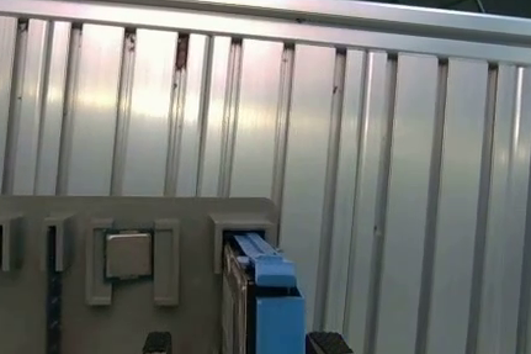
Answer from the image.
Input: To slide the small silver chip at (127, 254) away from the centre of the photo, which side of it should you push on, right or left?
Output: right
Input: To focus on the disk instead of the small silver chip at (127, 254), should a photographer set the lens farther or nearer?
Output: nearer
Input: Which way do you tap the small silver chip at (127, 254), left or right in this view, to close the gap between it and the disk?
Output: right
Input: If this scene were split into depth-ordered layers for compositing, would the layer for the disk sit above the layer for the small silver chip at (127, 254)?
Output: yes
